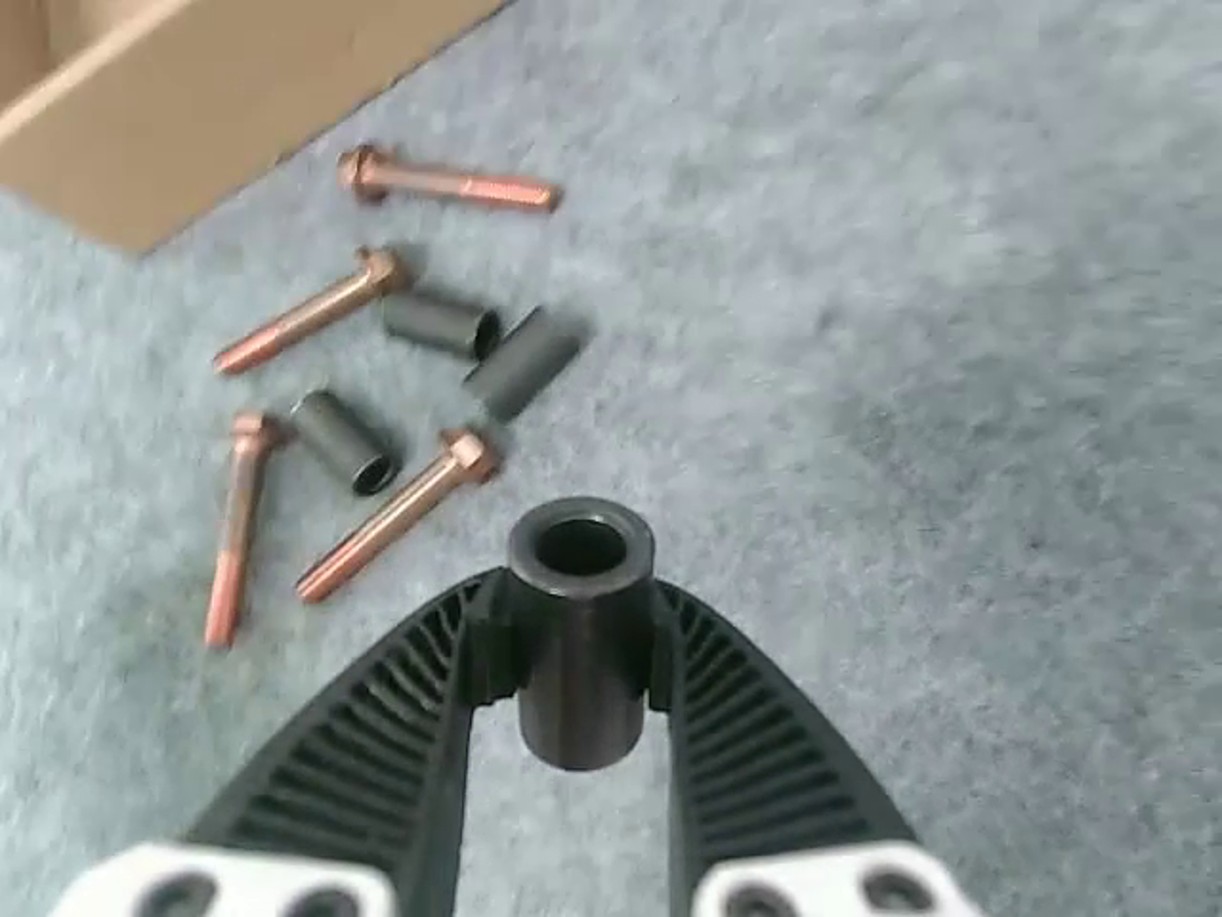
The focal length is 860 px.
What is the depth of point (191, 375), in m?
0.304
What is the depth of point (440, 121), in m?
0.300
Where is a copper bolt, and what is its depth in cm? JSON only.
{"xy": [468, 459], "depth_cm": 25.3}
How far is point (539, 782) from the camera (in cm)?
24.1
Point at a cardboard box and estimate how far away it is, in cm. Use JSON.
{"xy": [142, 106], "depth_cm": 26.1}
